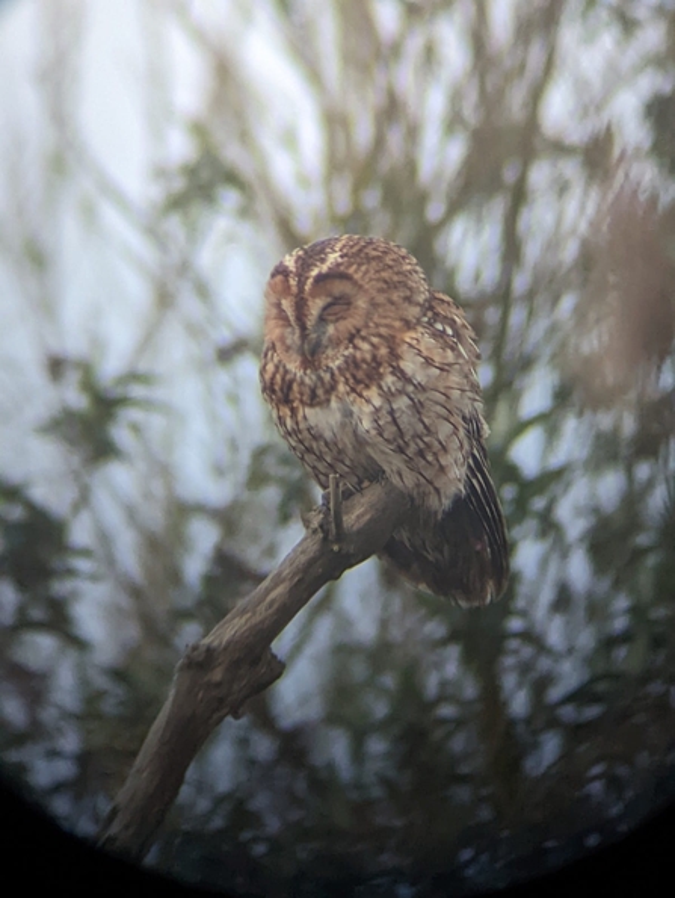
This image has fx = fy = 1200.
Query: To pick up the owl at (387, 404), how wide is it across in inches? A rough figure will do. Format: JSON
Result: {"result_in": 7}
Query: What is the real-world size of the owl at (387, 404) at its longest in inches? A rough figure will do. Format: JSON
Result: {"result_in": 14}
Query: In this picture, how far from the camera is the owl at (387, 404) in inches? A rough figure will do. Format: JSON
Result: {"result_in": 43}
